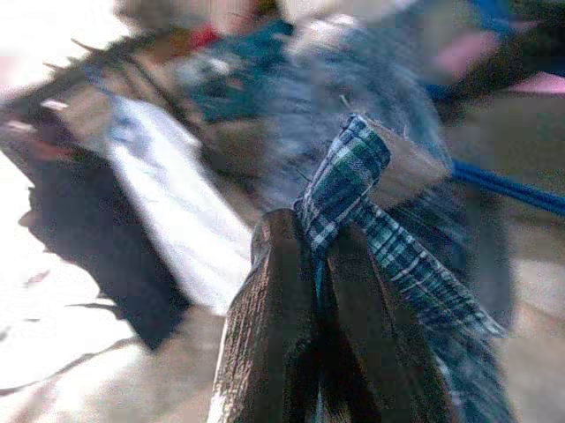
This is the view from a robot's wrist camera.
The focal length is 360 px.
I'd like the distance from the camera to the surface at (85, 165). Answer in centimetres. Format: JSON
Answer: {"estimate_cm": 80.6}
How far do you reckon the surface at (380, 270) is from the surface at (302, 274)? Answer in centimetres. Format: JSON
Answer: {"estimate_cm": 1.5}
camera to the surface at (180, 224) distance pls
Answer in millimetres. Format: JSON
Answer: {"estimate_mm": 794}
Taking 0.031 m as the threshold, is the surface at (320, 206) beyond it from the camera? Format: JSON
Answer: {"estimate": true}
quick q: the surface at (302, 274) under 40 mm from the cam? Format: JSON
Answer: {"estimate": false}
